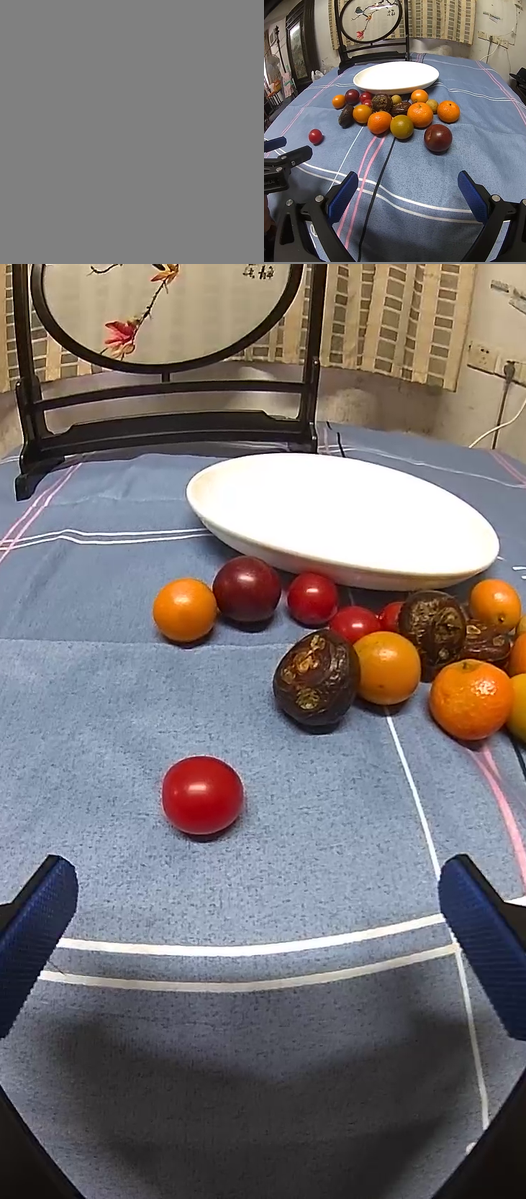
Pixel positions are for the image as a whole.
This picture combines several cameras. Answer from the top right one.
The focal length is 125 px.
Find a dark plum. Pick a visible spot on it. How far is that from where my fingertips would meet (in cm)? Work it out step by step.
Where the fingertips would meet: pixel (409, 171), depth ≈ 12.9 cm
Dark plum: pixel (438, 137), depth ≈ 16.3 cm
Forward = object depth − fingertip depth = 16.3 − 12.9 = 3.4 cm
Right of the fingertips ≈ 3.9 cm
Down from the fingertips ≈ -3.5 cm
Distance = √(forward² + right² + down²) = √(3.4² + 3.9² + (-3.5)²) = 6.2 cm
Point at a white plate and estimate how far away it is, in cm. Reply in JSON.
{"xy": [371, 80], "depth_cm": 36.1}
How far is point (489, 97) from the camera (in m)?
0.295
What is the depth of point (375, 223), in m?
0.105
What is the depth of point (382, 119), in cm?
19.3
